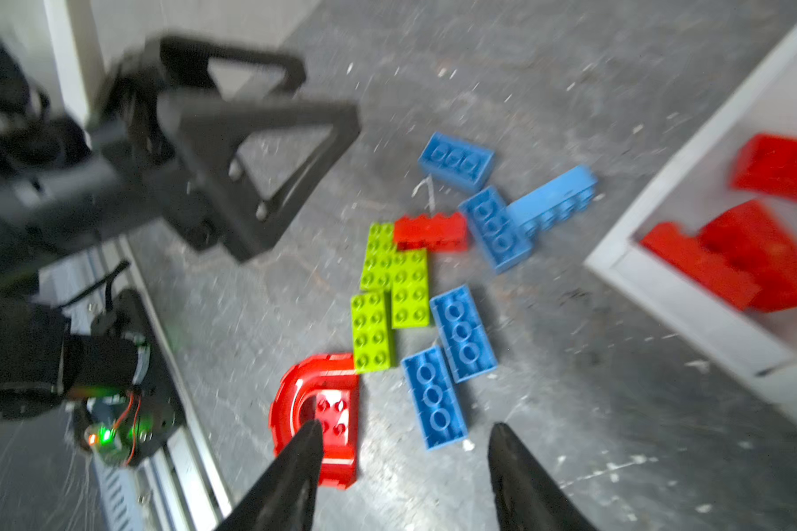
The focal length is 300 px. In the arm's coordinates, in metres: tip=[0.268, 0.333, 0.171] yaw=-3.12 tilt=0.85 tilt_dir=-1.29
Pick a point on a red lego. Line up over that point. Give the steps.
Red lego: pixel (745, 235)
Spot straight below the gripper: (458, 403)
Offset right in the image: about 0.188 m
Offset up in the image: about 0.093 m
Image right, in the arm's axes = (cos(yaw), sin(yaw)) = (cos(-3.12), sin(-3.12)) = (-1.000, -0.022)
Image up, in the arm's axes = (-sin(yaw), cos(yaw)) = (0.022, -1.000)
Move = offset right * image right + offset up * image up = 0.188 * (-1.000, -0.022) + 0.093 * (0.022, -1.000) = (-0.186, -0.097) m
New position = tip + move = (0.268, 0.333) + (-0.186, -0.097) = (0.082, 0.236) m
Length of the move = sqrt((-0.186)^2 + (-0.097)^2) = 0.210 m
Lined up before moving (within 0.02 m)? 0.210 >= 0.02, so no
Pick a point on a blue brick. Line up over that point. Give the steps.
Blue brick: pixel (441, 423)
Spot straight below the gripper: (458, 403)
Offset right in the image: about -0.014 m
Offset up in the image: about -0.014 m
Image right, in the arm's axes = (cos(yaw), sin(yaw)) = (cos(-3.12), sin(-3.12)) = (-1.000, -0.022)
Image up, in the arm's axes = (-sin(yaw), cos(yaw)) = (0.022, -1.000)
Move = offset right * image right + offset up * image up = -0.014 * (-1.000, -0.022) + (-0.014) * (0.022, -1.000) = (0.014, 0.014) m
New position = tip + move = (0.268, 0.333) + (0.014, 0.014) = (0.282, 0.347) m
Length of the move = sqrt(0.014^2 + 0.014^2) = 0.01980 m
Lined up before moving (within 0.02 m)? 0.01980 < 0.02, so yes
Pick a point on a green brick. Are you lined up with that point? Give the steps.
Green brick: pixel (370, 325)
Spot straight below the gripper: (458, 403)
Offset right in the image: about -0.073 m
Offset up in the image: about 0.059 m
Image right, in the arm's axes = (cos(yaw), sin(yaw)) = (cos(-3.12), sin(-3.12)) = (-1.000, -0.022)
Image up, in the arm's axes = (-sin(yaw), cos(yaw)) = (0.022, -1.000)
Move = offset right * image right + offset up * image up = -0.073 * (-1.000, -0.022) + 0.059 * (0.022, -1.000) = (0.074, -0.057) m
New position = tip + move = (0.268, 0.333) + (0.074, -0.057) = (0.342, 0.276) m
Length of the move = sqrt(0.074^2 + (-0.057)^2) = 0.093 m
Lined up (within 0.02 m)? 0.093 >= 0.02, so no
